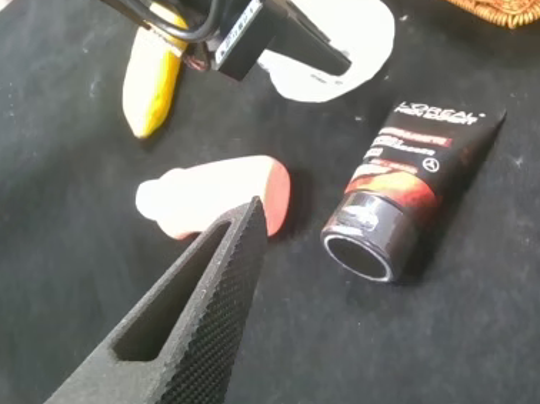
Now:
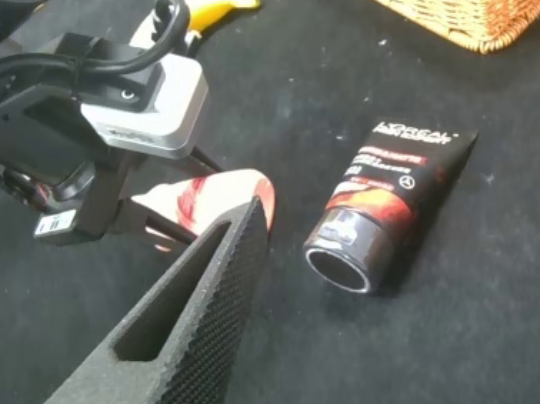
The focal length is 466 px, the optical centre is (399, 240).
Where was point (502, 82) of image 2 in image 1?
[531, 58]
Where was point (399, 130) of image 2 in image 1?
[421, 110]
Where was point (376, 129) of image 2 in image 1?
[397, 109]
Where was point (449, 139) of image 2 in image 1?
[475, 119]
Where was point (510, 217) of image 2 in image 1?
out of view
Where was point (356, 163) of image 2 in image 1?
[377, 145]
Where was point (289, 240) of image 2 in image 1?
[306, 226]
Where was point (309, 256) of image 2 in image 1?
[327, 242]
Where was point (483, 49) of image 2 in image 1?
[512, 23]
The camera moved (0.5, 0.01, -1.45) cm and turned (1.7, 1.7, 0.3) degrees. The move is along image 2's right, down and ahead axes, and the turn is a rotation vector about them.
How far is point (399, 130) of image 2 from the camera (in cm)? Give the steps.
Match in image 1: (421, 110)
Lens distortion: small
With the camera's turn undone = (421, 110) rotated by (-1.7, -1.7, -0.3) degrees = (406, 125)
Disparity in x = 406 - 399 = 7 px, too small to triangulate
Depth ≈ 31.6 cm
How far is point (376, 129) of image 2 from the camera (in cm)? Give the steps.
Match in image 1: (397, 109)
Lens distortion: small
With the camera's turn undone = (397, 109) rotated by (-1.7, -1.7, -0.3) degrees = (383, 124)
Disparity in x = 383 - 376 = 7 px, too small to triangulate
Depth ≈ 32.2 cm
